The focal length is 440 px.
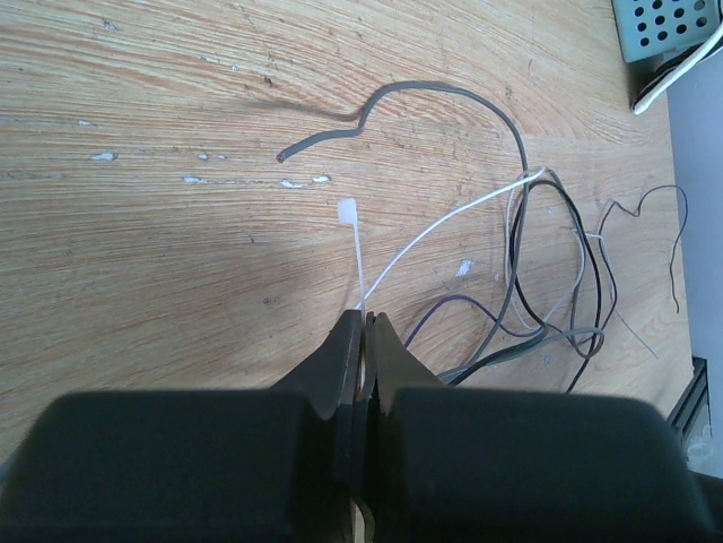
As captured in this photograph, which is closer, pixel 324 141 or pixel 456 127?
pixel 324 141

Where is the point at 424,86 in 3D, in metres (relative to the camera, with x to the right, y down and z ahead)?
(0.032, -0.097, 0.229)

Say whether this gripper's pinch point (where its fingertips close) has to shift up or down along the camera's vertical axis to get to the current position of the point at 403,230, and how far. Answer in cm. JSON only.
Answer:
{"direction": "up", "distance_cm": 3.8}

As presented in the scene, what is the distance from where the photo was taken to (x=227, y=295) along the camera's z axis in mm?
151

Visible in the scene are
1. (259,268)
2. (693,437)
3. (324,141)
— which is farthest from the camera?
(693,437)

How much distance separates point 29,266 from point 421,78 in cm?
19.2

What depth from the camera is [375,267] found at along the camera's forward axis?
7.87 inches

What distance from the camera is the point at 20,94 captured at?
0.113m

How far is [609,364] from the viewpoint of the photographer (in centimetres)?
39.6

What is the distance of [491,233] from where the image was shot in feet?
0.882

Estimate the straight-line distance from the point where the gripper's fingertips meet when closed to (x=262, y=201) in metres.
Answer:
0.054

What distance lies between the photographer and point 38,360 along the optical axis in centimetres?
11.4

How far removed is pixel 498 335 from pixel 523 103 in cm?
16.2

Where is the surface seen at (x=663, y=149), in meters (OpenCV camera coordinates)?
(0.386, -0.157, 0.561)

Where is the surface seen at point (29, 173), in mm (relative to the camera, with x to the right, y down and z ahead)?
(-87, -26, 114)

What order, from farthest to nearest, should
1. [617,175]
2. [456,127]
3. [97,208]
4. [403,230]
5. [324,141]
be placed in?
[617,175], [456,127], [403,230], [324,141], [97,208]

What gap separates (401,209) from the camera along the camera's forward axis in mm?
214

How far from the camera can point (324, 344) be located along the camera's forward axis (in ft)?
0.361

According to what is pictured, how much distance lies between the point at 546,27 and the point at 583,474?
388 millimetres

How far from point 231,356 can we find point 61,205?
68 mm

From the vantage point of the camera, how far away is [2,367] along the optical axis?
0.357 ft

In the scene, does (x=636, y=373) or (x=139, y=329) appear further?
(x=636, y=373)

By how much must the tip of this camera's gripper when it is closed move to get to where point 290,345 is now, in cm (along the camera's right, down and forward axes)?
(-2.1, 1.0, 1.8)

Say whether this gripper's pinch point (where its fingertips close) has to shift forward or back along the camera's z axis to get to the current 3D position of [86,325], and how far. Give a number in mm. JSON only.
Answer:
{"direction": "back", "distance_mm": 28}

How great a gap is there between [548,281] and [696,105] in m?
0.500

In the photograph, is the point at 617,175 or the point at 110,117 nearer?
the point at 110,117

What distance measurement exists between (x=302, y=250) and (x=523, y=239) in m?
0.180
